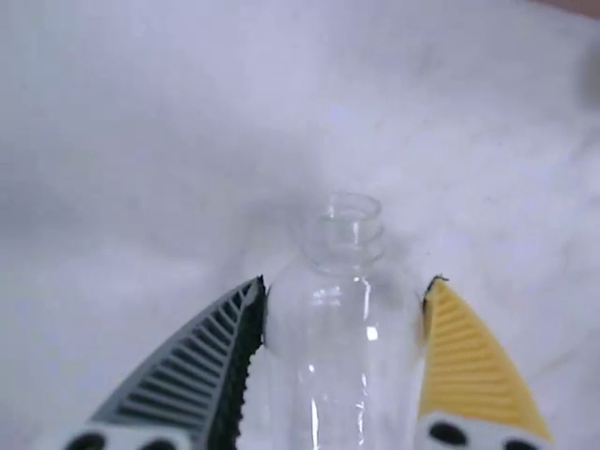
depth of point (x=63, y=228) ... 128 millimetres
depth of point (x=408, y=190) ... 125 millimetres
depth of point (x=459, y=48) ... 112 millimetres
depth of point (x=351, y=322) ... 135 millimetres
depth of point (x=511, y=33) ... 111 millimetres
